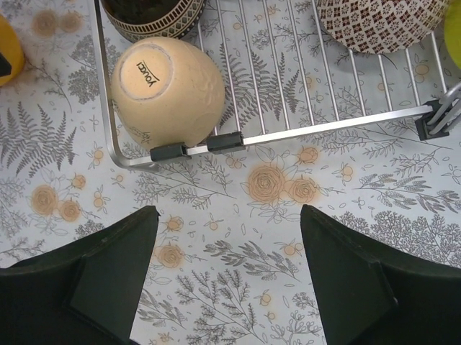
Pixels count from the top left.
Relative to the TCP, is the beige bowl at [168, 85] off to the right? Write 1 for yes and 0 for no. 0
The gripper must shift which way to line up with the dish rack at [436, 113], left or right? Right
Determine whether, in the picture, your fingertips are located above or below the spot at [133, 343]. Above
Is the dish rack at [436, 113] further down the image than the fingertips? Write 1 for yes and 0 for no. 0
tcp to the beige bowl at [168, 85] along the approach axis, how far 11.9 cm
